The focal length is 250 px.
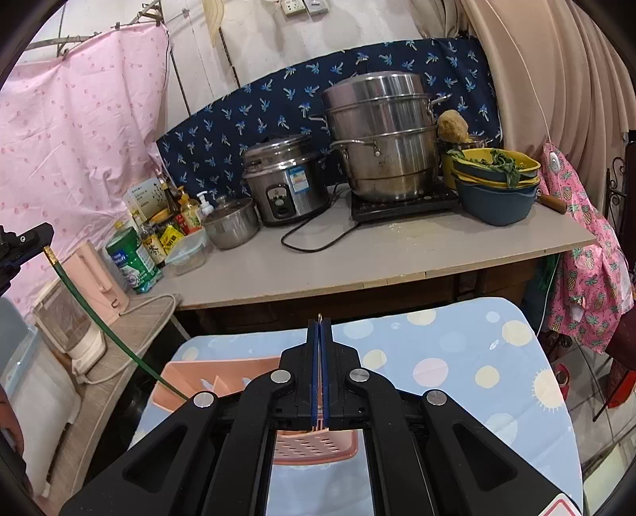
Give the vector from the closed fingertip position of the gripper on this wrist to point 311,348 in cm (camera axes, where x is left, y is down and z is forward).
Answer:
(0.5, -0.4, -3.3)

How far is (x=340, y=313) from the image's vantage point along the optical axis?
1.826ft

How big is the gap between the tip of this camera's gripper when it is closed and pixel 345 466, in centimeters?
20.8

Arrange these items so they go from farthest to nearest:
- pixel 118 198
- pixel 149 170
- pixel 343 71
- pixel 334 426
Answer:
pixel 149 170 > pixel 118 198 > pixel 343 71 > pixel 334 426

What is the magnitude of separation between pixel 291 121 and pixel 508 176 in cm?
74.4

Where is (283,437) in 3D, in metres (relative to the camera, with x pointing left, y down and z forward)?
(0.031, 0.144, 0.170)

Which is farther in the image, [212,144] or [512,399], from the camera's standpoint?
[212,144]

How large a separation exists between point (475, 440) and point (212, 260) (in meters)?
0.769

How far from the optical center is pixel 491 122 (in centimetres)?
57.8

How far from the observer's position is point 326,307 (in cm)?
54.3

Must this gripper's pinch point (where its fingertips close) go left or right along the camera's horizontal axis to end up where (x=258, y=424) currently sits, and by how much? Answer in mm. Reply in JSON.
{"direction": "left", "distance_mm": 17}

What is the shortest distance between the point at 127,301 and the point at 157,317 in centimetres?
24.0

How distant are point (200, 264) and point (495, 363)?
761 mm

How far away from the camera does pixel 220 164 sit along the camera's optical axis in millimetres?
949

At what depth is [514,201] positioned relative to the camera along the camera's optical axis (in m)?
0.389

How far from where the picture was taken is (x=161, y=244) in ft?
2.627

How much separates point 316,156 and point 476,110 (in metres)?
0.592

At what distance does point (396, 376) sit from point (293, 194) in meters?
0.553

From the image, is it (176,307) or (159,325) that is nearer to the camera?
(159,325)

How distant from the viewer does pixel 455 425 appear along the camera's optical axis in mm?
51

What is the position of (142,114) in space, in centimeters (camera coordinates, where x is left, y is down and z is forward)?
(77.7, -66.7, 71.1)

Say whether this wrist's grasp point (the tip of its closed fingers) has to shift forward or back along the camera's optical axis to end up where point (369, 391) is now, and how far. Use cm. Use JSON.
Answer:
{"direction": "back", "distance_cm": 6.1}

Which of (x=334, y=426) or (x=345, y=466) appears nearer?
(x=334, y=426)

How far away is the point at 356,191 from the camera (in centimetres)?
63.8

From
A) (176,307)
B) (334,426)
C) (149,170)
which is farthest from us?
(149,170)

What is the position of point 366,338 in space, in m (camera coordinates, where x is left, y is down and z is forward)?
(-0.072, 0.112, 0.367)

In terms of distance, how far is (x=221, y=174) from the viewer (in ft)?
3.233
